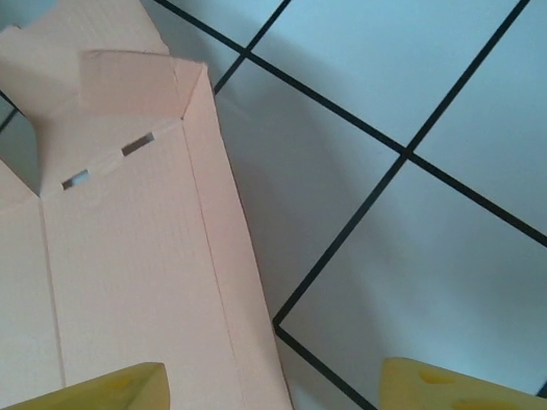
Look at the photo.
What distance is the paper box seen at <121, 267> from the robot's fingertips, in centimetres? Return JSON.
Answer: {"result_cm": 13.9}
